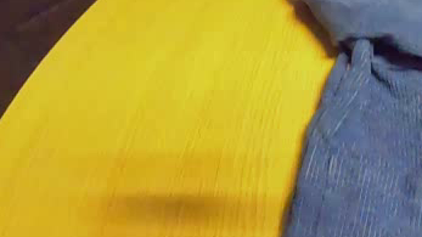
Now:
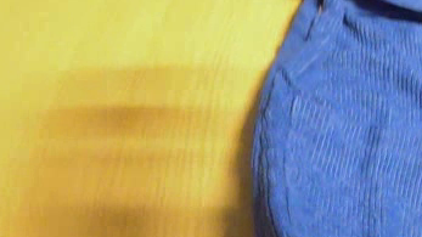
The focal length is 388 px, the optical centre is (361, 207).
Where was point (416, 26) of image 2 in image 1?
out of view
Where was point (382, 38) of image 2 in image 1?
[413, 90]
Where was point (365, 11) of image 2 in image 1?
[394, 66]
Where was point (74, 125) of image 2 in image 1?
[129, 187]
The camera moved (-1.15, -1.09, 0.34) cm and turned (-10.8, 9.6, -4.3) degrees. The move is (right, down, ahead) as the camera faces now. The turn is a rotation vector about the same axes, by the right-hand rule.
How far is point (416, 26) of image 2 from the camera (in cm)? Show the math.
Match in image 1: out of view, so can't triangulate
Estimated depth: about 27.4 cm
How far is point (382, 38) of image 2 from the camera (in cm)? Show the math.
Match in image 1: (413, 90)
Lens distortion: too large to triangulate
Estimated depth: about 25.8 cm
